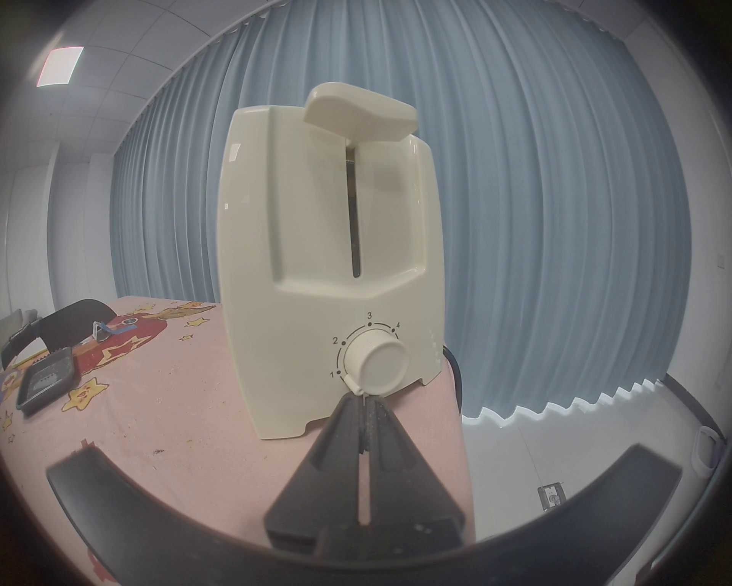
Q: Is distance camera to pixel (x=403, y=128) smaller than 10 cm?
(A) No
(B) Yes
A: B
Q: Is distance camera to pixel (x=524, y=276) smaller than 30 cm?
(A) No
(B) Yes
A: A
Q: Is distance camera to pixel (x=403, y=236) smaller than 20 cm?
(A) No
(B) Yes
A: B
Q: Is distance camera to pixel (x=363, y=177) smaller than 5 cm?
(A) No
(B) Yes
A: A
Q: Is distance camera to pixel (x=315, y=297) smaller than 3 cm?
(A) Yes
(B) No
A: B
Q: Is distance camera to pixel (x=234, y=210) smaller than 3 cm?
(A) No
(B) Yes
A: A
